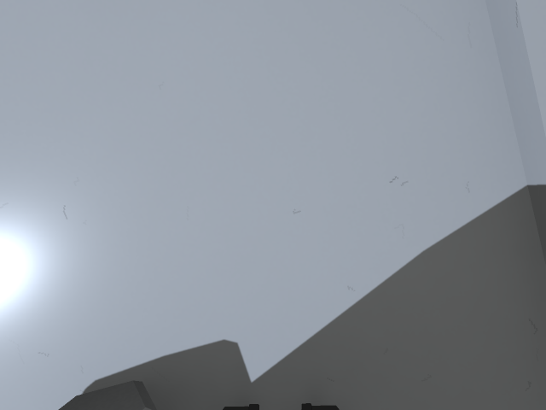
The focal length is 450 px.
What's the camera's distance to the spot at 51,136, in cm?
That's 8.4 cm.

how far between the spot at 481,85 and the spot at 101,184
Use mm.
Straight line: 72 mm.

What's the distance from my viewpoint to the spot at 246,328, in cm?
The camera is 9.1 cm from the spot at 246,328.

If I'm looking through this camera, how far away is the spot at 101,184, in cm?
Close to 8.5 cm.

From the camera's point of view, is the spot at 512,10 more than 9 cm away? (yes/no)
No.

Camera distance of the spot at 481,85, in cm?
Roughly 8.0 cm from the viewpoint.

